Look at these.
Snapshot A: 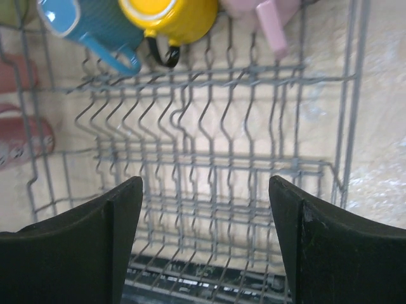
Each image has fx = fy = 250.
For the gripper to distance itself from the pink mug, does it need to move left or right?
Right.

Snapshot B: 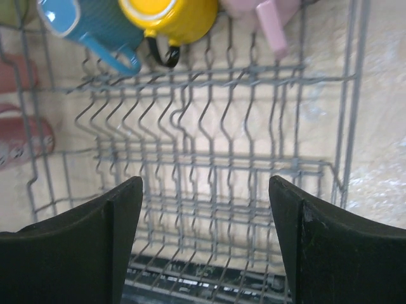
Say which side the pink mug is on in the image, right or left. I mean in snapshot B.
Left.

